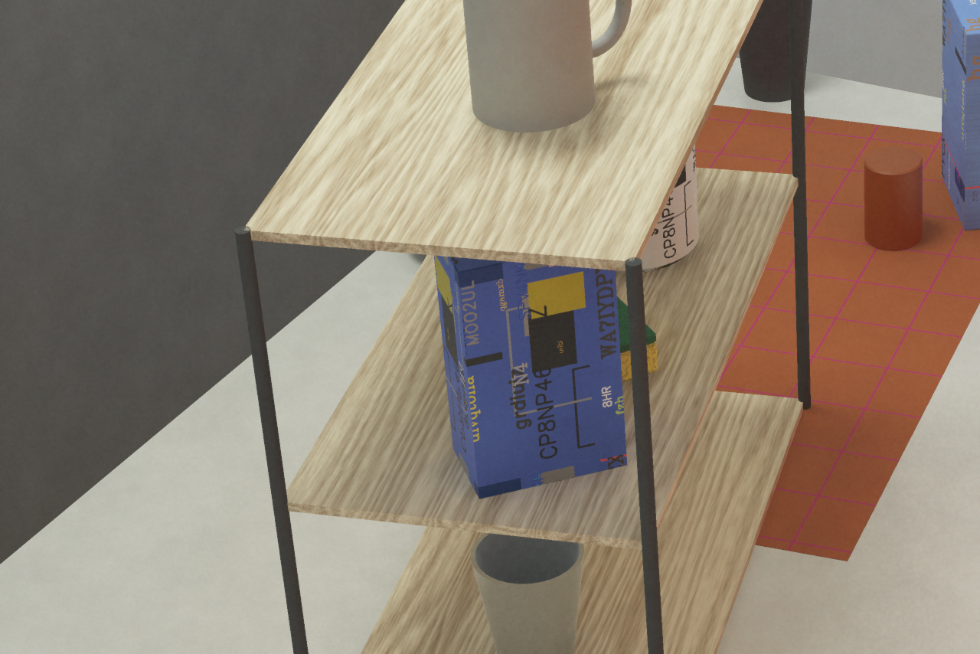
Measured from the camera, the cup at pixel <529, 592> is 1.86 m away.
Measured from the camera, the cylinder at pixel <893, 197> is 2.32 m away.
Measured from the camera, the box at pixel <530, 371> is 1.71 m away.
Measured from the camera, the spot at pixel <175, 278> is 2.61 m away.
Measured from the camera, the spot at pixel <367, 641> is 1.95 m away.
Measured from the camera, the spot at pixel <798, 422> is 2.14 m away.
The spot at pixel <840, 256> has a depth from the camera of 2.34 m.
